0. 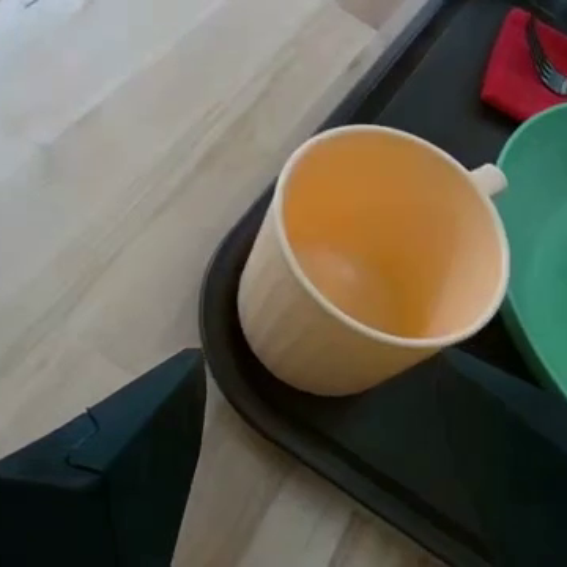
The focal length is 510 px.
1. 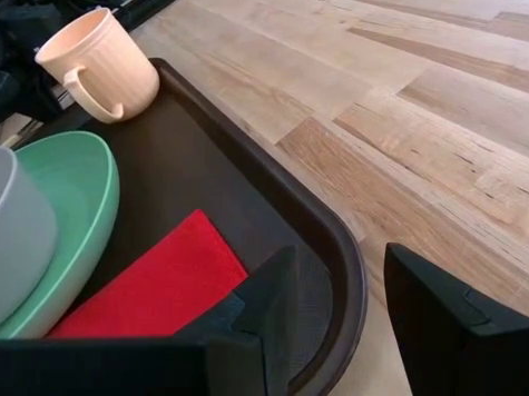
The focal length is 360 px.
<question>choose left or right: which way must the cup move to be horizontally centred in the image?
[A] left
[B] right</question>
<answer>[B] right</answer>
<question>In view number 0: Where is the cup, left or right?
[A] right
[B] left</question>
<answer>[A] right</answer>
